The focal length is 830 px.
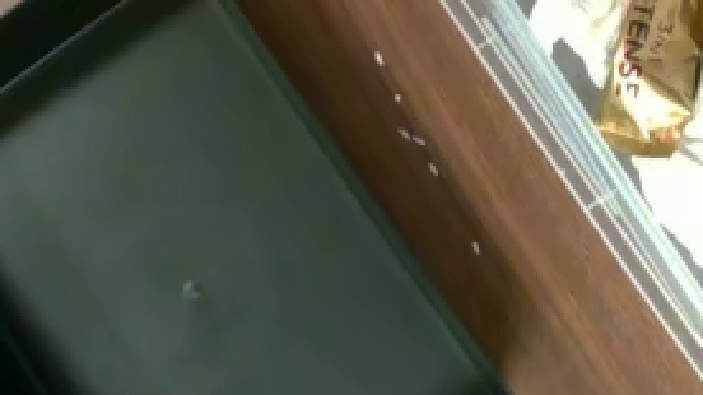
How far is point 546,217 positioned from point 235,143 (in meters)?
0.14

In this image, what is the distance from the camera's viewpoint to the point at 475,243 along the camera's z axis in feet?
1.20

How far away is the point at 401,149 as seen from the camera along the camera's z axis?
369 millimetres

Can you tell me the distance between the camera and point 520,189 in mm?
364

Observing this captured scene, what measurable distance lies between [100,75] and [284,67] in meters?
0.08

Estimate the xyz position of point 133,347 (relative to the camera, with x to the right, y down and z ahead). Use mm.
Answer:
(-97, 67, 382)

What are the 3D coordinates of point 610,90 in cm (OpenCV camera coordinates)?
(10.6, -4.4, 33.1)

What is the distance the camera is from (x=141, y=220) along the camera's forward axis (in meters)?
0.38

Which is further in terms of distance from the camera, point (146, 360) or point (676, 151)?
point (146, 360)

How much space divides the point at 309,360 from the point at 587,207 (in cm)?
14.0

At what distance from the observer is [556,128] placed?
35.6 cm

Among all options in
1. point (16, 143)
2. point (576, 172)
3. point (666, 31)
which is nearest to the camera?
point (666, 31)

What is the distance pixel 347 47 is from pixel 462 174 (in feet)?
0.25

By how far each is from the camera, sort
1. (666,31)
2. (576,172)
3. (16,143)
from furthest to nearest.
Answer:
(16,143) > (576,172) > (666,31)

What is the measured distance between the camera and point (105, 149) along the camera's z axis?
38.0 centimetres

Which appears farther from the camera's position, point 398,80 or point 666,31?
point 398,80

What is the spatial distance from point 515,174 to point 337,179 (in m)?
0.08

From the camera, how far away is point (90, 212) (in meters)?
0.38

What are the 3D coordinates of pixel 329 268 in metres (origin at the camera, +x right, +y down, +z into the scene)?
(-0.009, 0.031, 0.371)

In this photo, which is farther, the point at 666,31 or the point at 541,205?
the point at 541,205

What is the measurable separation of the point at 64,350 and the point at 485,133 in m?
0.21

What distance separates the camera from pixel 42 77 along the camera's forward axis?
38.1 cm

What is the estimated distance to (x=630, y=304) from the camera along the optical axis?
1.186 feet
